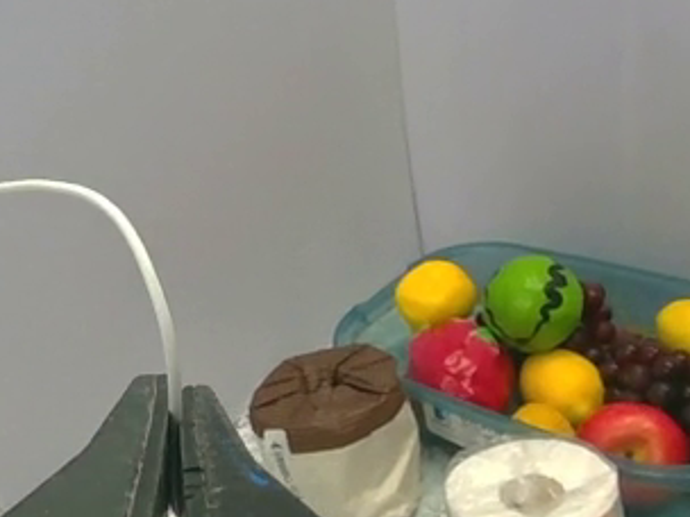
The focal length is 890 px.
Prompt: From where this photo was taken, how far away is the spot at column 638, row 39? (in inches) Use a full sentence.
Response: From the viewpoint of this photo, the spot at column 638, row 39 is 31.9 inches away.

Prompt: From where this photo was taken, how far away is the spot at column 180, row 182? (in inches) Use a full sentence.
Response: From the viewpoint of this photo, the spot at column 180, row 182 is 30.9 inches away.

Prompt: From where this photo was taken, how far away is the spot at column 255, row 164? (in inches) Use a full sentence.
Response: From the viewpoint of this photo, the spot at column 255, row 164 is 33.6 inches away.

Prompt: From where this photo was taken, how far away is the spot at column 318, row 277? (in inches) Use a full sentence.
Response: From the viewpoint of this photo, the spot at column 318, row 277 is 37.6 inches away.

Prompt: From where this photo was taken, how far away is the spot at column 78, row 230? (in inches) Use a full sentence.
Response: From the viewpoint of this photo, the spot at column 78, row 230 is 27.9 inches away.

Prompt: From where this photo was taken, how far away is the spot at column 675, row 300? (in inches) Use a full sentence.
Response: From the viewpoint of this photo, the spot at column 675, row 300 is 33.1 inches away.

